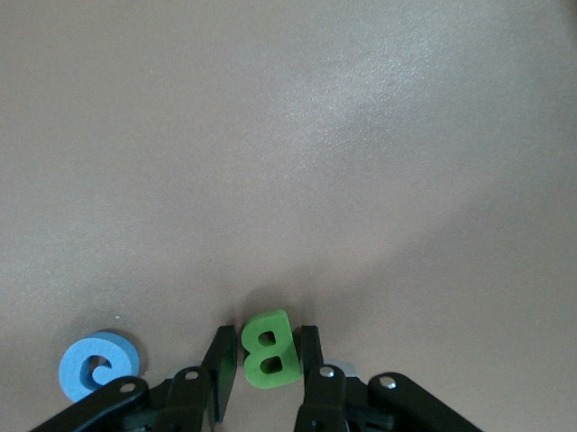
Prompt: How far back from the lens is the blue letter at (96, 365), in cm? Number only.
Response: 15.8

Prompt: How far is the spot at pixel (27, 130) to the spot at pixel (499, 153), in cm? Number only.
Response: 21.6

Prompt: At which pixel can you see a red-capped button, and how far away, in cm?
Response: No red-capped button visible

